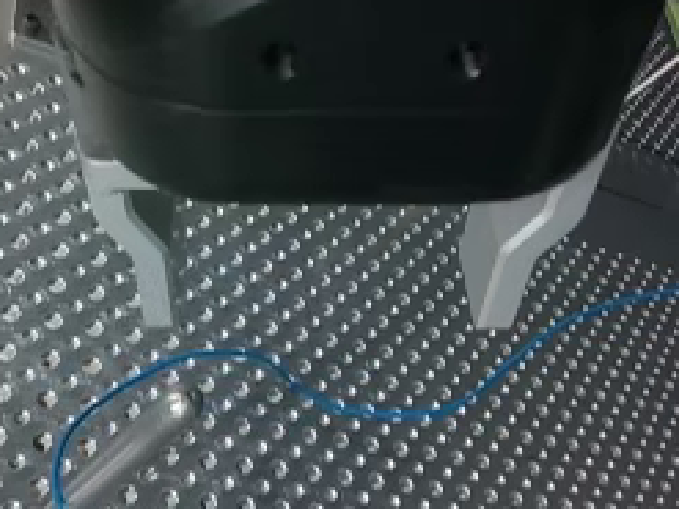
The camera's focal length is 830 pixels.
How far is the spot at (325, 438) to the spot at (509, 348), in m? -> 0.175 metres or so.
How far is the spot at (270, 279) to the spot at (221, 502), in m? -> 0.135 metres or so.
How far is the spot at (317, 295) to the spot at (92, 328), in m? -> 0.142 metres or so.
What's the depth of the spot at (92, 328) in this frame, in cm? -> Looks like 40.2 centimetres.
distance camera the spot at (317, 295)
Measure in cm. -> 49.2 centimetres or so.
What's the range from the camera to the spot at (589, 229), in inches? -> That's 27.3 inches.
